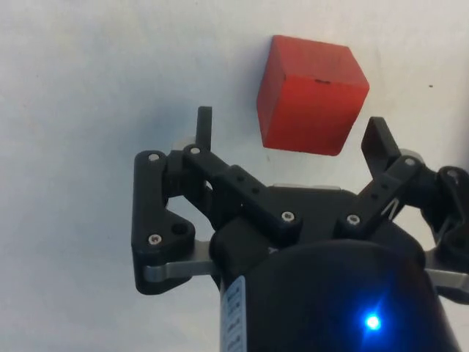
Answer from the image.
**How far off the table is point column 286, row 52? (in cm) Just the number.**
2.3

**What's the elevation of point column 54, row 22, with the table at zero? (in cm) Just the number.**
0.0

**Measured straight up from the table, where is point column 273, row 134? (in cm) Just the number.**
5.2

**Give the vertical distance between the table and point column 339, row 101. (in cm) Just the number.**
5.3

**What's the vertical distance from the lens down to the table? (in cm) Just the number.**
26.2

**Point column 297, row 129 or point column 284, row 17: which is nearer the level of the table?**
point column 284, row 17

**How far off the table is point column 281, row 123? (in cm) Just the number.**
5.2

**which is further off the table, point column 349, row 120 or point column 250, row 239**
point column 250, row 239

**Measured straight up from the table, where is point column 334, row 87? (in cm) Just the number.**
5.2

